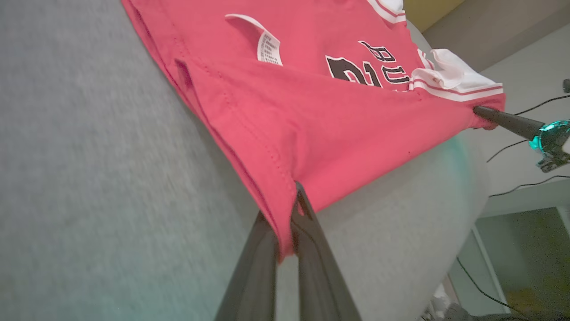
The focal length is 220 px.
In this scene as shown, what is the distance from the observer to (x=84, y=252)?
0.088m

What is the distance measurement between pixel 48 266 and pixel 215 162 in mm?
84

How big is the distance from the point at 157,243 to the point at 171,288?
2.3 cm

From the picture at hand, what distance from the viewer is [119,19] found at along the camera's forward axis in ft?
0.417

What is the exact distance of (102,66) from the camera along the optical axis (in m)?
0.114

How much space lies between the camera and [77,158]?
96 millimetres

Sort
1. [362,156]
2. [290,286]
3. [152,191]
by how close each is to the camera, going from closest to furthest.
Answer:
[152,191]
[290,286]
[362,156]

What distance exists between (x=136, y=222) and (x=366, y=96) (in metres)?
0.205

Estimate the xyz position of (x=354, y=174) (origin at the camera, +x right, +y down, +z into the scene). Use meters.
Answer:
(0.050, 0.003, 0.157)

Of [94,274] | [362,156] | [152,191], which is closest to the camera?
[94,274]

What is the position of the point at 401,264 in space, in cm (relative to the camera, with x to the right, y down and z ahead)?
(11.8, 9.6, 21.8)

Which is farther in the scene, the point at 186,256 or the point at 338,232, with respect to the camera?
the point at 338,232

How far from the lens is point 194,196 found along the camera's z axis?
0.119 metres

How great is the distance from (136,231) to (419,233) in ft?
0.900

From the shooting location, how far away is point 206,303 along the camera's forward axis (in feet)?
0.355

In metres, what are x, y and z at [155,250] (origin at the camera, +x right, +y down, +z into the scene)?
(-0.062, 0.038, 0.102)

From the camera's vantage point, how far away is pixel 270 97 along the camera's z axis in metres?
0.139

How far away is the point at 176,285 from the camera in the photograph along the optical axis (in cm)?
10.3

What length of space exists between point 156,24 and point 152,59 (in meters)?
0.025

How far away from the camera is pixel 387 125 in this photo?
0.660 ft

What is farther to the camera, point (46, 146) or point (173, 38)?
point (173, 38)

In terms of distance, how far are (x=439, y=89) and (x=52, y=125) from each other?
1.212 feet

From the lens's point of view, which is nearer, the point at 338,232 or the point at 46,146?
the point at 46,146
